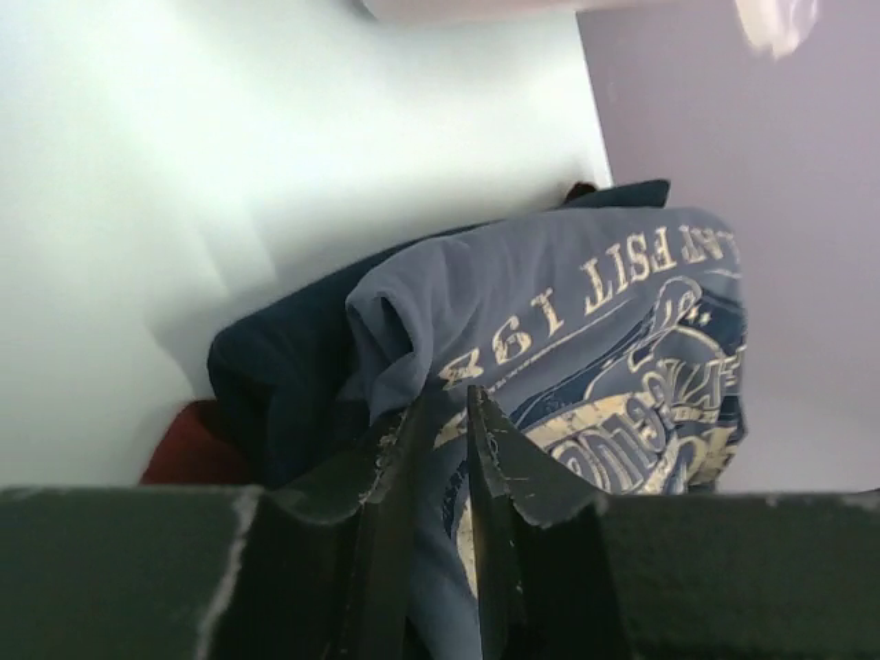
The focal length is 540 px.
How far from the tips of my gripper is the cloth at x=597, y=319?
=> 0.07 m
